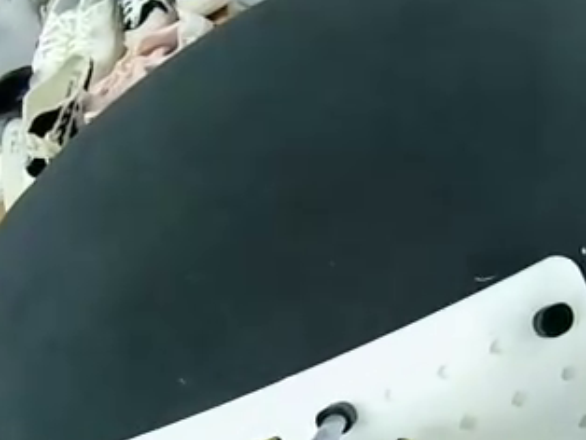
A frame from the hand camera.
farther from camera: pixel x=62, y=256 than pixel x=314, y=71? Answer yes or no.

Yes

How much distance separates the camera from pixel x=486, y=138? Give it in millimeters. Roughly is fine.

143mm or so.

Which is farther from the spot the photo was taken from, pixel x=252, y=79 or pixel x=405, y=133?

Pixel x=252, y=79 lies farther out.

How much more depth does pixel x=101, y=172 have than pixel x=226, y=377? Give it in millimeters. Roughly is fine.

It's 62mm farther away.

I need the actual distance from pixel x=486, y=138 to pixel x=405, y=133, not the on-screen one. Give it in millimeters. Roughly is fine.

About 33mm apart.

